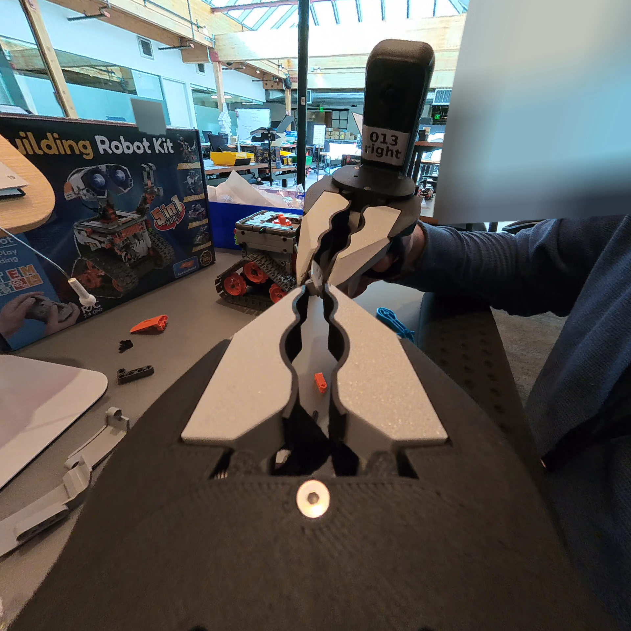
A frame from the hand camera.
Which is more close to camera, the part-built tracked model at (263,252) or the small orange pin at (320,382)?
Options: the small orange pin | the part-built tracked model
Answer: the small orange pin
Tell me if the black holed beam at (135,374) is nearer to the camera than 700 millimeters.
Options: No | Yes
Answer: Yes
camera to point (30,200) longer than camera to the large dark kit box at (103,222)?
Options: Yes | No
Answer: No
Depth to point (298,151), please.
Options: 542 millimeters | 1497 millimeters | 901 millimeters | 2488 millimeters
Answer: 1497 millimeters
